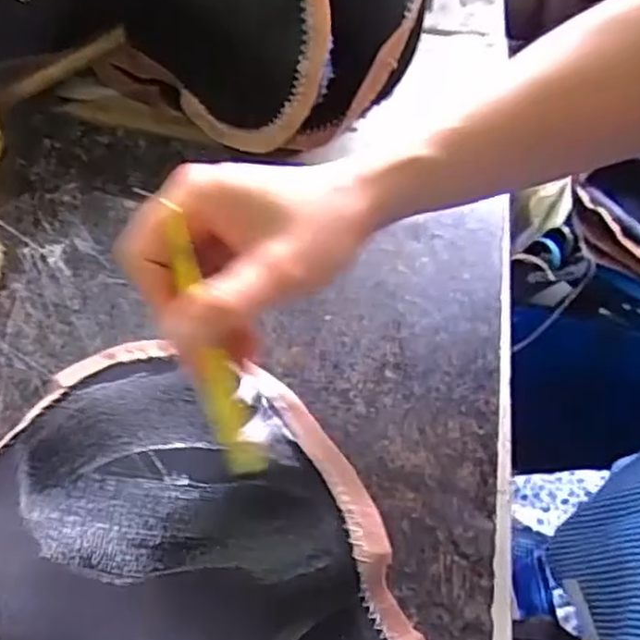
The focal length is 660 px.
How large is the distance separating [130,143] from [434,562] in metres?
0.347

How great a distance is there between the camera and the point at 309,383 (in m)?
0.397

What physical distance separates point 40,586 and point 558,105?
322mm

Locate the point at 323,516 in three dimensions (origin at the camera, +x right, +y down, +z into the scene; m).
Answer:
(0.000, 0.094, 0.319)

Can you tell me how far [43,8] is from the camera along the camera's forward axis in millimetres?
463

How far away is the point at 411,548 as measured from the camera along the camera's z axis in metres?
0.353

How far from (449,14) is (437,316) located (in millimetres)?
361

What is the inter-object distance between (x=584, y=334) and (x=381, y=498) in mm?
579

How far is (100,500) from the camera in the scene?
0.327 meters

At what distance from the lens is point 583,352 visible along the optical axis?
89.0 centimetres

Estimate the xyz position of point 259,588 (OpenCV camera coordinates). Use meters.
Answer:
(-0.029, 0.125, 0.305)

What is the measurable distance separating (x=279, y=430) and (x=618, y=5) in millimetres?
267

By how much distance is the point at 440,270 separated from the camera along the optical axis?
46.1cm

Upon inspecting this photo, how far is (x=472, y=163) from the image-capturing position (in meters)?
0.338

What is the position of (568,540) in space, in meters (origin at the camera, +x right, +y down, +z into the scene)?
(0.125, 0.117, 0.378)

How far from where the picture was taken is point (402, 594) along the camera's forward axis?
1.113ft

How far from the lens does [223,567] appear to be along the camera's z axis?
0.310 m

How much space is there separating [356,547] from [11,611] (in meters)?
0.155

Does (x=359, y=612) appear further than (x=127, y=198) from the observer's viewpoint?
No

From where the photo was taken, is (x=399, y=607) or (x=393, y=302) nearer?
(x=399, y=607)
